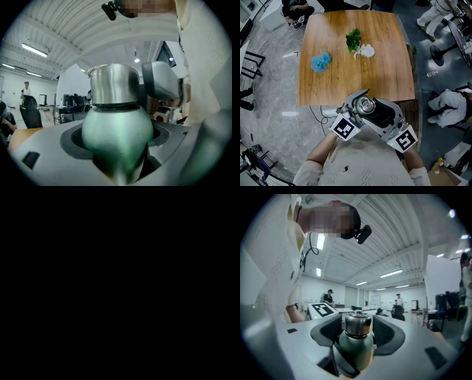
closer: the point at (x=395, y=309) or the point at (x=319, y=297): the point at (x=395, y=309)
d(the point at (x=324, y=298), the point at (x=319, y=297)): 1.91 m
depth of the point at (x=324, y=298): 2.07 m
